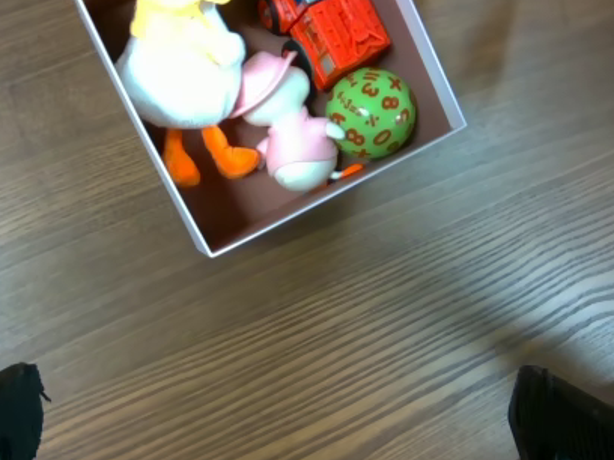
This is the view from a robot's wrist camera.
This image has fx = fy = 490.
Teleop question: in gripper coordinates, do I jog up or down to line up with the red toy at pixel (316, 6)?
up
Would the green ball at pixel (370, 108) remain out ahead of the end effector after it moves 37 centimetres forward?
no
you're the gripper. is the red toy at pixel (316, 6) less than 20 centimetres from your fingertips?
no
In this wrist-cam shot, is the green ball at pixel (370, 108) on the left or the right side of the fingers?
right
